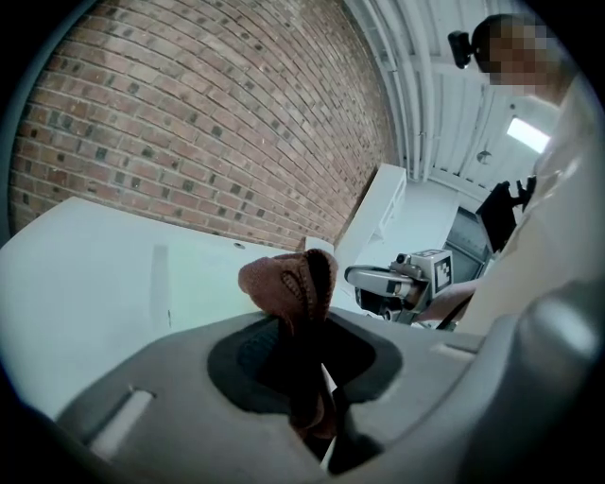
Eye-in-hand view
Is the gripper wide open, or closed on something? Closed on something
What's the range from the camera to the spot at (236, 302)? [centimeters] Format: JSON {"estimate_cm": 33.2}
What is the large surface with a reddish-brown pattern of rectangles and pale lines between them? A brick wall
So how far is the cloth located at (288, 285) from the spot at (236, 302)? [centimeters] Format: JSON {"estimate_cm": 32.0}
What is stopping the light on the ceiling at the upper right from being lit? Nothing; the light is lit.
